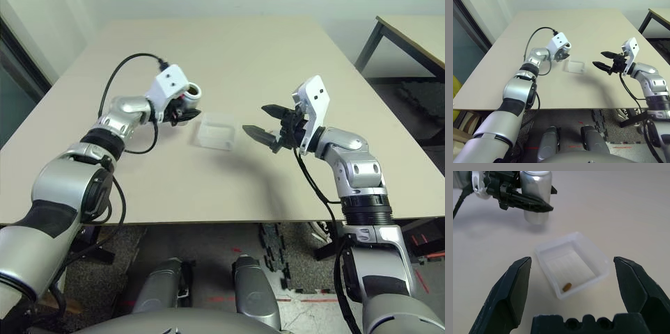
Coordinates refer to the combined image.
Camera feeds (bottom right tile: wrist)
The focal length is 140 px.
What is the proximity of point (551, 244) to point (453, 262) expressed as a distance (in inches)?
7.84

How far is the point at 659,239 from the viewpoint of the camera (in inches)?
13.55

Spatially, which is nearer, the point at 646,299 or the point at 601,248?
the point at 646,299

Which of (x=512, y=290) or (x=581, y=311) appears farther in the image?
(x=581, y=311)

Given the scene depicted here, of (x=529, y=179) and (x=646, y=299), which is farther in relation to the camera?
(x=529, y=179)

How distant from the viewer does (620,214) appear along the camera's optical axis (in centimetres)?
42.2

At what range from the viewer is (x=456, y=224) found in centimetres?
38.2

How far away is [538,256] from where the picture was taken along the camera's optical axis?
292 millimetres

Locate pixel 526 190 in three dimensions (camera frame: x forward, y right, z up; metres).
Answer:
(0.241, -0.059, 0.104)

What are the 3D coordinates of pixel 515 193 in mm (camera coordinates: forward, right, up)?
(237, -76, 97)

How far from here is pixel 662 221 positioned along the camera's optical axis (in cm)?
40.1

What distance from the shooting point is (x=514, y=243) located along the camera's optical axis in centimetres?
33.0

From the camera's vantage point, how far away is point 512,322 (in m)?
0.09

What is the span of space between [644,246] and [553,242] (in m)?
0.21

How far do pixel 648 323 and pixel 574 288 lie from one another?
0.565 feet

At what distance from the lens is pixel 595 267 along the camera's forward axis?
0.905 ft

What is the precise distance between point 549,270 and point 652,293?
21.0 centimetres
